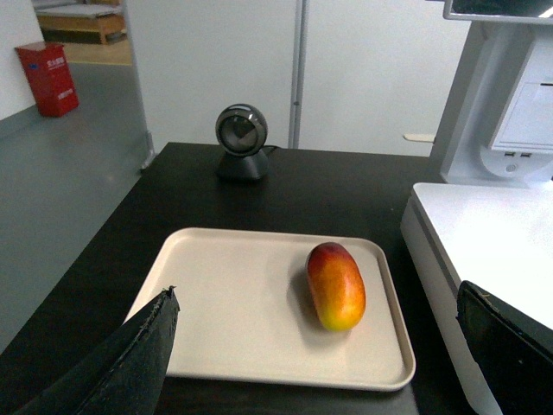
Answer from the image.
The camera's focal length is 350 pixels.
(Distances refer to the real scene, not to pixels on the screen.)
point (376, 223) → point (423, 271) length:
14.6 cm.
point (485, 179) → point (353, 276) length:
32.8 cm.
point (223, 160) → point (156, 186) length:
12.7 cm.
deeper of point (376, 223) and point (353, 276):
Point (376, 223).
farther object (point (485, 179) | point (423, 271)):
Point (485, 179).
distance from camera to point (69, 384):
6.5 cm.
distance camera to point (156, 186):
62.2 cm.
